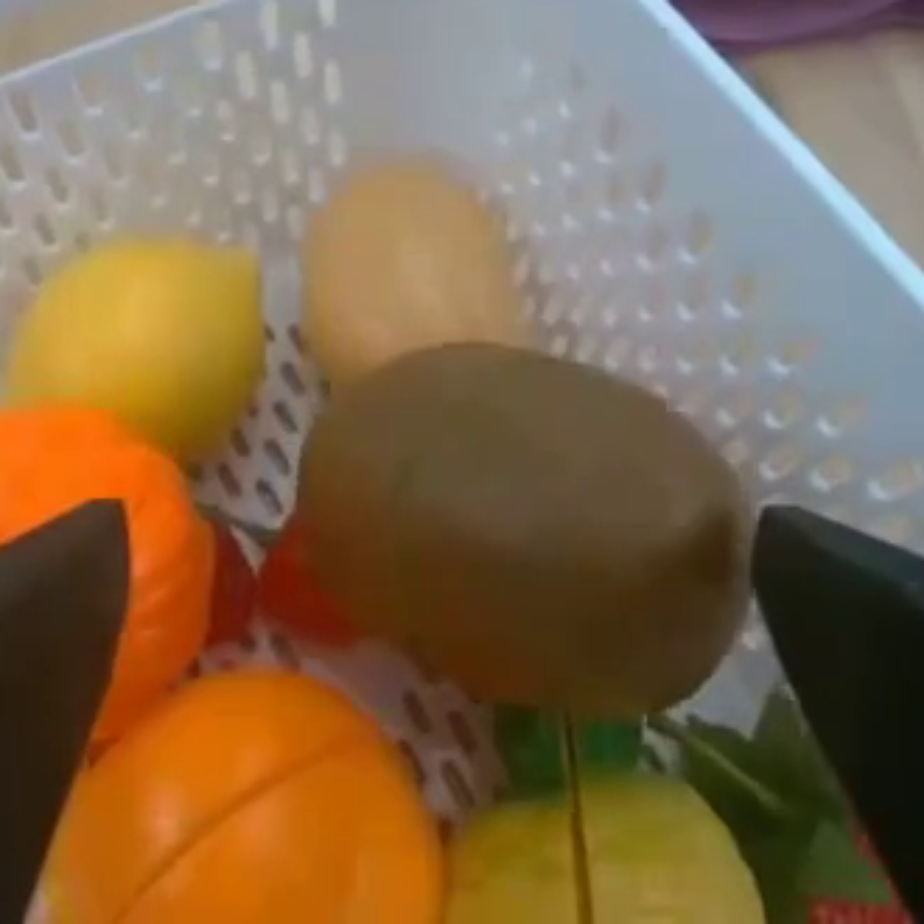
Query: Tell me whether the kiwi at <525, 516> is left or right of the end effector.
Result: My answer: right.
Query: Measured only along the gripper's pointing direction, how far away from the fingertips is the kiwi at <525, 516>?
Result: Around 0.016 m forward.
